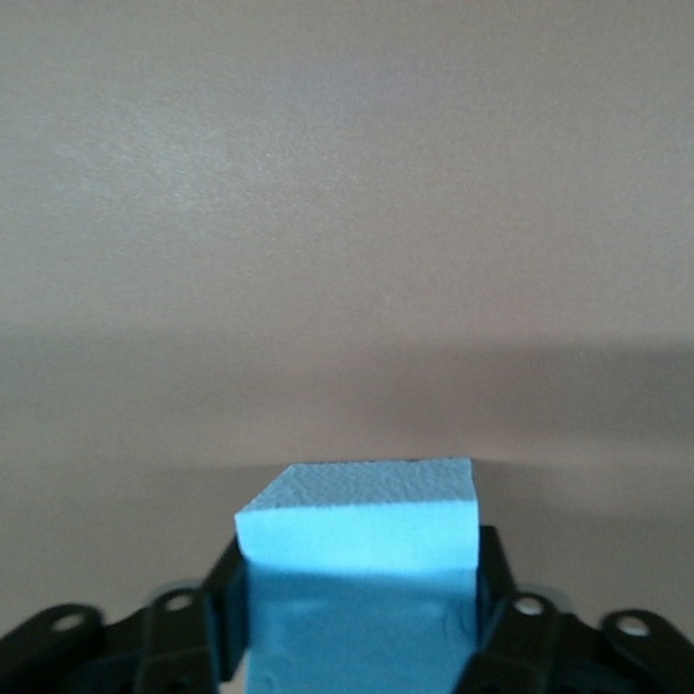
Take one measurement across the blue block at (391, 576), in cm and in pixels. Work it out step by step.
True size ≈ 5.4 cm
Edges: (249, 576), (474, 576)
Apparent size = 474 − 249 = 225 px
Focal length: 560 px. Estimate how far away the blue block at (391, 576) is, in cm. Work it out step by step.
Depth = focal length × true size / apparent size = 560 × 5.4 / 225 = 13.4 cm
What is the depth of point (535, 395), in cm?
17.9
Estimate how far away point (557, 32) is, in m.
0.164
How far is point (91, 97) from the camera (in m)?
0.173
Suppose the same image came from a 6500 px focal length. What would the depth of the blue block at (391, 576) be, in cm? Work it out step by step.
Depth = focal length × true size / apparent size = 6500 × 5.4 / 225 = 156.0 cm
